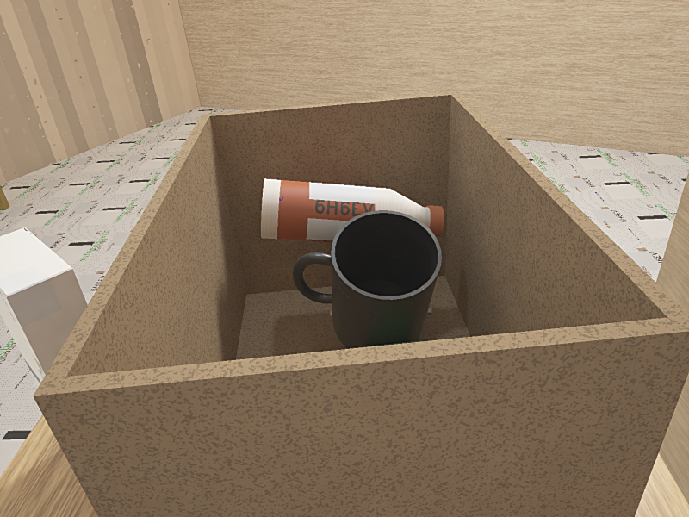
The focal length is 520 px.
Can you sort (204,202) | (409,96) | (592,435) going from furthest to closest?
(409,96) → (204,202) → (592,435)

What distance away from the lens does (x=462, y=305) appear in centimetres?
55.7

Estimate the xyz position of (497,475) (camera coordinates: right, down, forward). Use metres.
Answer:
(0.071, 0.101, 0.241)

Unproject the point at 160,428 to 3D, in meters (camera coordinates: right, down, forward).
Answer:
(-0.075, 0.069, 0.210)

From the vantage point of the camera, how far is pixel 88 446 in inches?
8.38

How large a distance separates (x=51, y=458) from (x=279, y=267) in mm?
290

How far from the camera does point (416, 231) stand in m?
0.46

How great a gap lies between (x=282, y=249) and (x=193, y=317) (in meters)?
0.22

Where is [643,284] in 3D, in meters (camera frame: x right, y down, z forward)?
(0.132, 0.012, 0.229)

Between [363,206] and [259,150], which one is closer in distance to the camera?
[363,206]

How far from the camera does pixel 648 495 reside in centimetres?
37.6

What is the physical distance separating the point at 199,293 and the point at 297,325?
17.5 centimetres

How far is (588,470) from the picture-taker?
24.4 centimetres

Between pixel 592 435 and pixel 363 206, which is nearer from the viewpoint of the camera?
pixel 592 435

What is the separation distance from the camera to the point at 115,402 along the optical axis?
20.1 centimetres

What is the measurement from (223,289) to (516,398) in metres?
0.34

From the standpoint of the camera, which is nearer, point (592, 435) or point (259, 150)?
point (592, 435)

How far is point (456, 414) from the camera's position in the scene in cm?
21.7

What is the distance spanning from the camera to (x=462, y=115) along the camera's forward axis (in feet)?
1.58

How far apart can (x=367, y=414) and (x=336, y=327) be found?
28.4cm

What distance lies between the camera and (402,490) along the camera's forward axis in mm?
242

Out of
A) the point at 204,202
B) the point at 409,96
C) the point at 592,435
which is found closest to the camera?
the point at 592,435

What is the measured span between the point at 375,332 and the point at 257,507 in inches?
8.85
